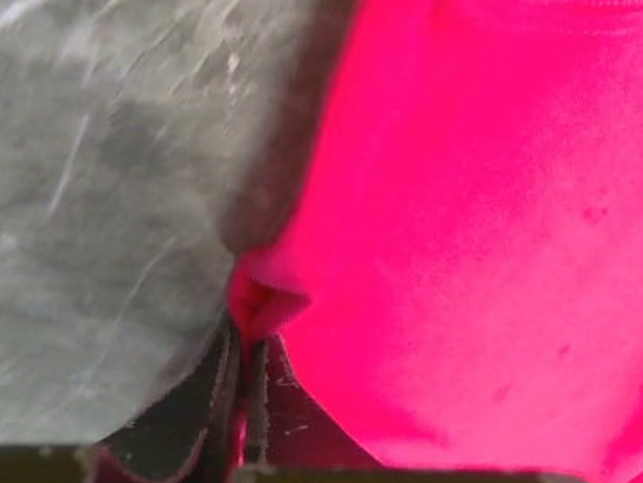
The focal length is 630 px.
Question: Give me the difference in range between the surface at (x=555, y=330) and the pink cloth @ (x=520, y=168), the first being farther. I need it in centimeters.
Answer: Roughly 4.9 cm farther from the camera.

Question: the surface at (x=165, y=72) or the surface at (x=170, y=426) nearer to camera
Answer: That's the surface at (x=170, y=426).

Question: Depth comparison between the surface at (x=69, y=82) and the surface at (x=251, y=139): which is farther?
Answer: The surface at (x=251, y=139), I'd say.

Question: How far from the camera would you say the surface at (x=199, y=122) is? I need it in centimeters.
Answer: About 11.7 cm.

